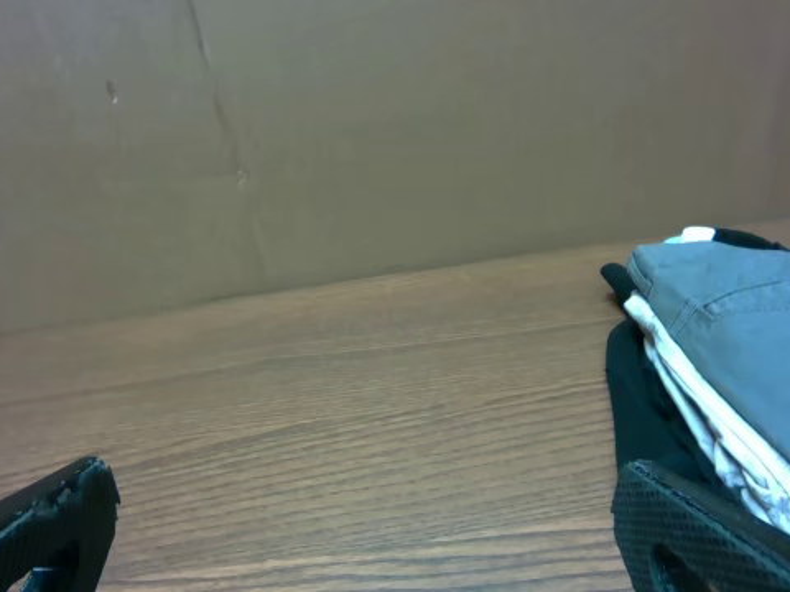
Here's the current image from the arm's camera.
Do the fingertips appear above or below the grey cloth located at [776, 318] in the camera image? below
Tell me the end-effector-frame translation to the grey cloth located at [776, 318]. right: 24.3 centimetres, down: 7.2 centimetres and forward: 21.0 centimetres
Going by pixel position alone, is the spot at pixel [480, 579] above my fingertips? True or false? false
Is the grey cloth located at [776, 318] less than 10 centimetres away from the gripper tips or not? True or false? false
